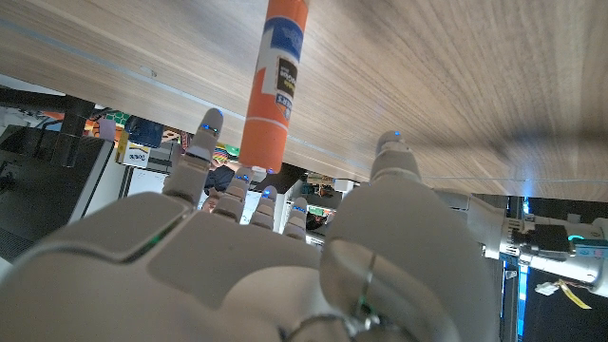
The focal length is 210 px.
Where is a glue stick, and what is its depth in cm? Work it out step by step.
Pixel: (274, 81)
Endpoints: (253, 79), (295, 87)
Span in pixels = √((295 − 253)² + (87 − 79)²) = 43 px
Real span ≈ 2.6 cm
Depth = focal length × real span / span in pixels = 210 × 2.6 / 43 = 12.7 cm
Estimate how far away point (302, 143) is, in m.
0.468
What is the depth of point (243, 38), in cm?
18.0
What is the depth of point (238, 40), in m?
0.184
